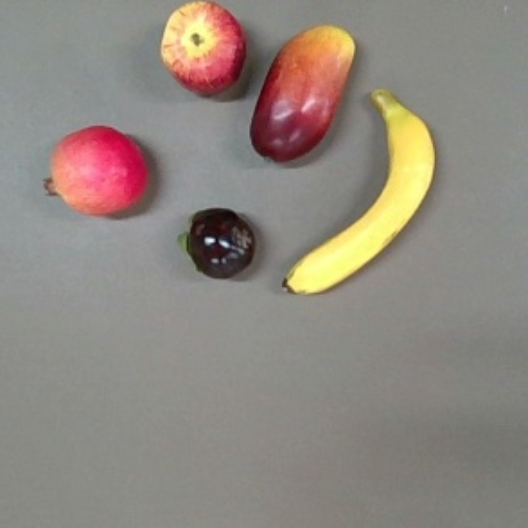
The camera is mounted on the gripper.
If I tell a helper to swap the banana with the apple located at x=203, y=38, in which direction would they carry the apple across the image, right or left? Right
If a divider were set up midway between the banana and the apple, which compartment would the apple end up in, from the camera's view: left or right? Left
Treating the image as a 2D array with row 0 at the bottom, is the apple in a lower-numbered row than the dark fruit located at x=220, y=237? No
